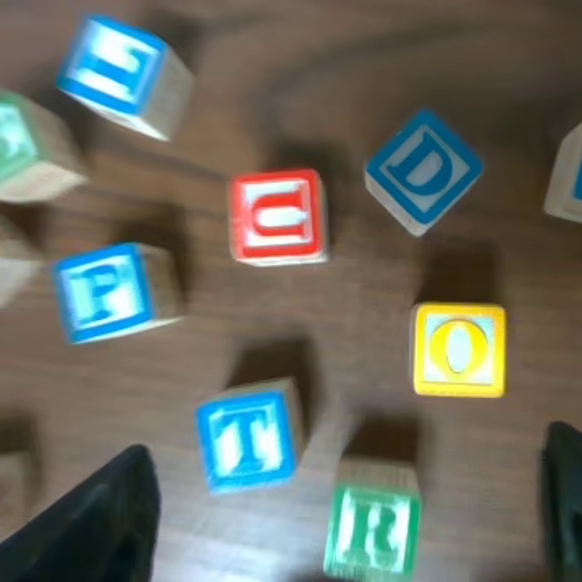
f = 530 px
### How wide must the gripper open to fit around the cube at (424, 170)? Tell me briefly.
Probably around 1.3 inches.

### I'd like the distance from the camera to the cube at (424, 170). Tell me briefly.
About 7.0 inches.

